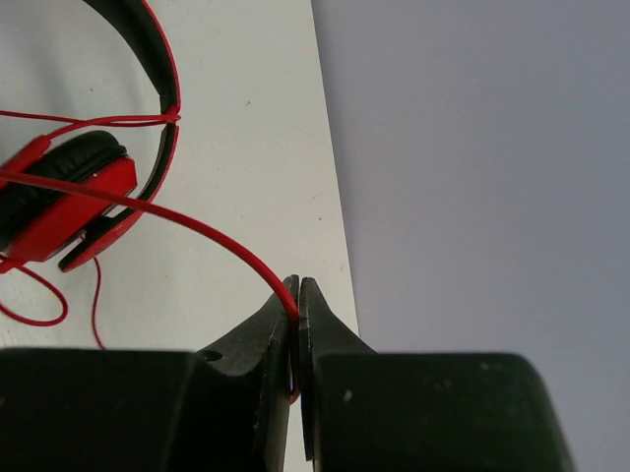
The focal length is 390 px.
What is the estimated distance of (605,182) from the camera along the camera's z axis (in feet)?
1.399

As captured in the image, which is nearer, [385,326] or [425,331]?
[425,331]

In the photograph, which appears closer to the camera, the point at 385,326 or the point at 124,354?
the point at 124,354

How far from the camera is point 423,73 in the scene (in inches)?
20.79

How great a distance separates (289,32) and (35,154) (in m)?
0.472

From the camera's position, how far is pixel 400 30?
535 millimetres

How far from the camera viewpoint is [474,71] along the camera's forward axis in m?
0.486

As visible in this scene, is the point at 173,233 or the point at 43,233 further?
the point at 173,233

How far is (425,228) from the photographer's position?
0.578 m

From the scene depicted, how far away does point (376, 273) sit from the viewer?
0.653 metres

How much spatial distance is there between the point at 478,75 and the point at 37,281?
53.2cm

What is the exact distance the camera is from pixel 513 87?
463 mm

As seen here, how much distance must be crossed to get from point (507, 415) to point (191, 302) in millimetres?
441

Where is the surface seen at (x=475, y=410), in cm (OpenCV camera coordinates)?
(1.3, 1.4, 3.2)

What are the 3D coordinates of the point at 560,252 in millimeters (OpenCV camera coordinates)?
(302, 13, 471)

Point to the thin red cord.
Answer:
(198, 225)

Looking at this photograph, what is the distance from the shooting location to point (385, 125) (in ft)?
1.913

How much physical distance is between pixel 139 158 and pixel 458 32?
0.418 m
